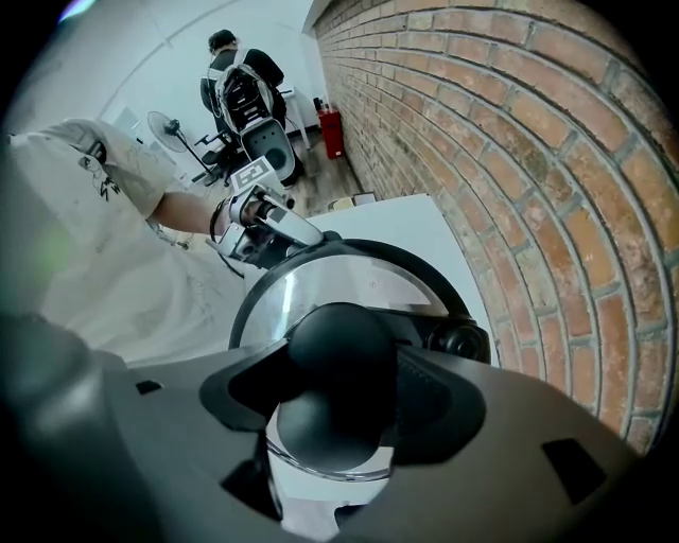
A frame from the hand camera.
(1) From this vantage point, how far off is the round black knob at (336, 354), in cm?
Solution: 9
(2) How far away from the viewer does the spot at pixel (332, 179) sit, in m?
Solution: 1.57
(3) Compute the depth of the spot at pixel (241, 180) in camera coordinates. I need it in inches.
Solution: 8
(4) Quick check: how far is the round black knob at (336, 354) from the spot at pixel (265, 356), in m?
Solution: 0.04
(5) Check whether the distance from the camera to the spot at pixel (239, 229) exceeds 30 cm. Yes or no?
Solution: No
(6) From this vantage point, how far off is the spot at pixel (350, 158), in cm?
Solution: 141
